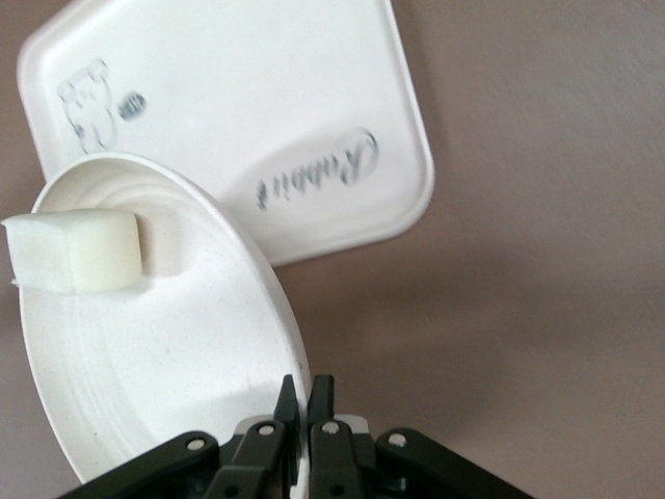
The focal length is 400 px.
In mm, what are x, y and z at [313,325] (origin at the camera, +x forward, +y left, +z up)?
(255, 14, -47)

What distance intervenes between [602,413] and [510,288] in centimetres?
7.3

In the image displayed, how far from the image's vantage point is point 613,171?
177mm

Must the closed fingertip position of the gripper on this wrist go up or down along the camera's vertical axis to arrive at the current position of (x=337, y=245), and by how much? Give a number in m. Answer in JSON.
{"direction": "up", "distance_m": 0.063}

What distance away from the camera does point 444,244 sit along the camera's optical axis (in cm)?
21.3

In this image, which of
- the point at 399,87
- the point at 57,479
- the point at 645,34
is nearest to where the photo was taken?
the point at 645,34

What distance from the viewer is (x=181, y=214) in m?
0.192

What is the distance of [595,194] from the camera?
181 millimetres

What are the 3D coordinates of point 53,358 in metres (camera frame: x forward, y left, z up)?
(0.235, 0.166, -0.063)

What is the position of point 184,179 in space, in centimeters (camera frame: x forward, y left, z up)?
(16.3, 6.1, 2.9)

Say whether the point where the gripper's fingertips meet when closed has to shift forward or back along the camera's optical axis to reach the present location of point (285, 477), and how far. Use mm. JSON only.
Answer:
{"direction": "back", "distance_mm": 48}

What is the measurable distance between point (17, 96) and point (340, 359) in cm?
35.5

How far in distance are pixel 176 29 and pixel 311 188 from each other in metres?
0.146

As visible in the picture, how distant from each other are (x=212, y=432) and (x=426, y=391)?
119 mm

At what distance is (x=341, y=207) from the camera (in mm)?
231

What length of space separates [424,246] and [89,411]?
0.709 ft

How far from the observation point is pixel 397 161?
21.5 cm

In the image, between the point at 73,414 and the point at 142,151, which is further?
the point at 142,151

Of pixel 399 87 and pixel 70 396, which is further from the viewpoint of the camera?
pixel 70 396

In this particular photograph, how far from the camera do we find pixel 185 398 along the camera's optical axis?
211 millimetres

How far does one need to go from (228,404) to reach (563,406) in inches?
6.60

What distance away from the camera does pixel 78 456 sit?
225mm

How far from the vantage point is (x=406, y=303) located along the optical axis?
228mm

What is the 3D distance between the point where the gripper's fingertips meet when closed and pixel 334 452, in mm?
60

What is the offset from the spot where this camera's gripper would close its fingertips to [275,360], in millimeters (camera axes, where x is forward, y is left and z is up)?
(16, 16, 11)

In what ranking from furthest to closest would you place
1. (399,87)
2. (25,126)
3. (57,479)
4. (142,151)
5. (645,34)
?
(57,479) → (25,126) → (142,151) → (399,87) → (645,34)

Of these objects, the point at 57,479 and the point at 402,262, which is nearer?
the point at 402,262
